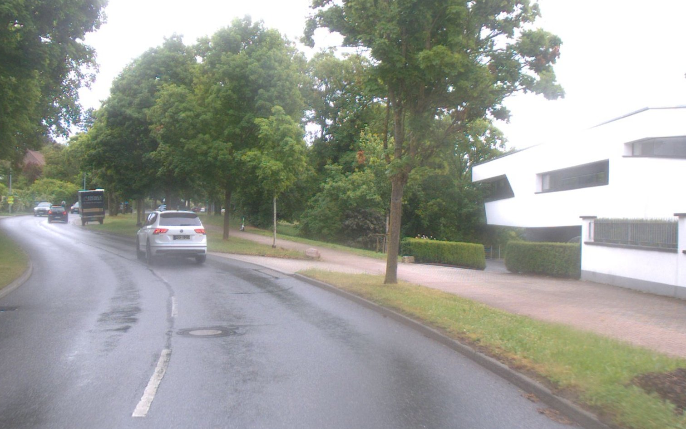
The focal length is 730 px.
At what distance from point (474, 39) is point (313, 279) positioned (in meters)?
6.31

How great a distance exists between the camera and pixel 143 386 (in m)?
6.70

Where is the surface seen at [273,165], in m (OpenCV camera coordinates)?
(-2.90, -1.97, 30.54)

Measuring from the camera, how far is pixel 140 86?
145 feet

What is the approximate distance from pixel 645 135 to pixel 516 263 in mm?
8873

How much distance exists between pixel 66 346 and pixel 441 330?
15.3 ft

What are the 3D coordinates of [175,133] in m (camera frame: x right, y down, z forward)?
(-8.40, -3.88, 36.59)

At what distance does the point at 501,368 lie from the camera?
744 cm

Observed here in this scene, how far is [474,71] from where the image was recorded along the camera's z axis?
16.3 metres

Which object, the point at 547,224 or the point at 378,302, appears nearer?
the point at 378,302

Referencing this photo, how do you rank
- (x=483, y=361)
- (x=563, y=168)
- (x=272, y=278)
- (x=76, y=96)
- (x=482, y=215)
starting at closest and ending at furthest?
(x=483, y=361) < (x=272, y=278) < (x=76, y=96) < (x=563, y=168) < (x=482, y=215)

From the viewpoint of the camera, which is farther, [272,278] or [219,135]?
[219,135]

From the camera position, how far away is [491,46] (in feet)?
51.4

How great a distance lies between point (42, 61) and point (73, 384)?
12.7m

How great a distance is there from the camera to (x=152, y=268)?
71.3ft

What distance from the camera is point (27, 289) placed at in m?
15.3

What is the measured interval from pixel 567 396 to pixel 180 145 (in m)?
32.0

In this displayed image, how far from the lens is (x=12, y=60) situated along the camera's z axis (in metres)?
17.6

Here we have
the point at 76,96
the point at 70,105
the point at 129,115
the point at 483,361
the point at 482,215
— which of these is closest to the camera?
the point at 483,361

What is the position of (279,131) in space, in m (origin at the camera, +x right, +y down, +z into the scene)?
(-2.73, -3.38, 31.46)

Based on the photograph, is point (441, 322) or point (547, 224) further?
point (547, 224)

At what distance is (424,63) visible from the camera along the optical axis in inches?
518

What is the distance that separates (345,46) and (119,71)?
111ft
